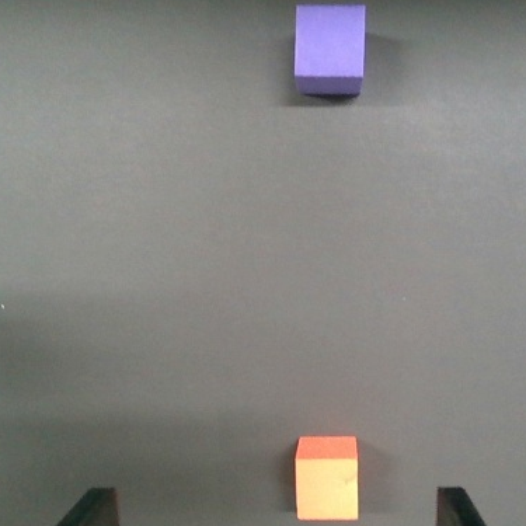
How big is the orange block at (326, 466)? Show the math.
True size ≈ 8.3 cm
Opposite edges: (326, 436), (326, 519)
Apparent size = 519 − 436 = 83 px
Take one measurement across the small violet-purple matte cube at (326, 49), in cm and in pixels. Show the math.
True size ≈ 6.1 cm
Opposite edges: (295, 49), (363, 49)
Apparent size = 363 − 295 = 68 px
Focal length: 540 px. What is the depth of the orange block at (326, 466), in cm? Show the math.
Distance from the camera = focal length × true size ÷ apparent size = 540 × 8.3 ÷ 83 = 54.0 cm
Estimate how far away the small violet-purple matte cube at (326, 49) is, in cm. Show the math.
Distance from the camera = focal length × true size ÷ apparent size = 540 × 6.1 ÷ 68 = 48.4 cm
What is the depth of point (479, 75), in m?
0.53
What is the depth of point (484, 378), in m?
0.57
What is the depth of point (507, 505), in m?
0.59
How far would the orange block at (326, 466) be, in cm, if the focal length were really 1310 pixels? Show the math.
Distance from the camera = focal length × true size ÷ apparent size = 1310 × 8.3 ÷ 83 = 131.0 cm
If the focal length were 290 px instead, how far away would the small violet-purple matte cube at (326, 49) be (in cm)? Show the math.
Distance from the camera = focal length × true size ÷ apparent size = 290 × 6.1 ÷ 68 = 26.0 cm
